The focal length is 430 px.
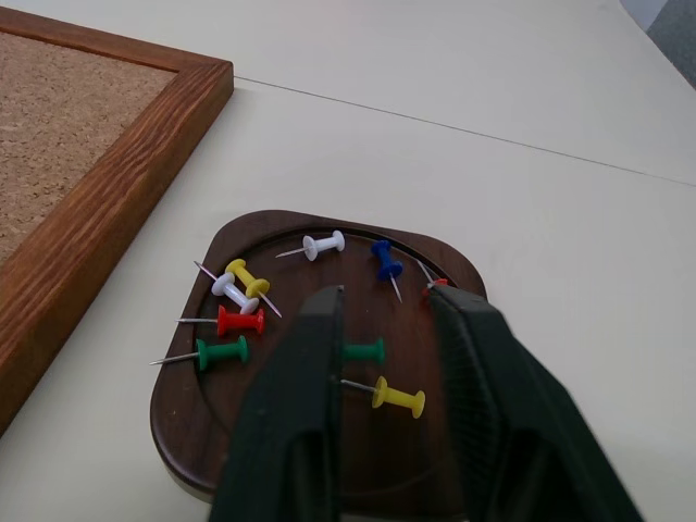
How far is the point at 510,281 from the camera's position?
0.167 meters

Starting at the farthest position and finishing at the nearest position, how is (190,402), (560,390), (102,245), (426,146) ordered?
(426,146), (102,245), (190,402), (560,390)

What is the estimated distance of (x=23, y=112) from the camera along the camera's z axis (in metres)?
0.164

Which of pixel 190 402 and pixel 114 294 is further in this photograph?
pixel 114 294

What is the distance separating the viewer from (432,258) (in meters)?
0.157

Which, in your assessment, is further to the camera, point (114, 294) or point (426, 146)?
point (426, 146)

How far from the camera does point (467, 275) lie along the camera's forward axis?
15.8cm

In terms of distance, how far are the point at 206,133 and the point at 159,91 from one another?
0.090ft

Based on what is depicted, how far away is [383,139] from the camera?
214mm

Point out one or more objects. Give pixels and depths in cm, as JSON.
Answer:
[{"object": "small dark brown rounded-square tray", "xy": [179, 419], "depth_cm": 10.6}]

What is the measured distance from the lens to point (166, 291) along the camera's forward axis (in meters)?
0.136

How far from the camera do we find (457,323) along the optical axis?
7.6 cm

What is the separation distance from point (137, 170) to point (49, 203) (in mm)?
29

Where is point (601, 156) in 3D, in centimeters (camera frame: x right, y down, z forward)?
(14.9, -6.0, 24.3)

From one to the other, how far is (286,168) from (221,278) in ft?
0.231

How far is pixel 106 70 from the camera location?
0.635 feet

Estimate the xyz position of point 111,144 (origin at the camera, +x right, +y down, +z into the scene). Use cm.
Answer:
(-8.8, -4.4, 16.1)

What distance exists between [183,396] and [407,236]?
0.312ft
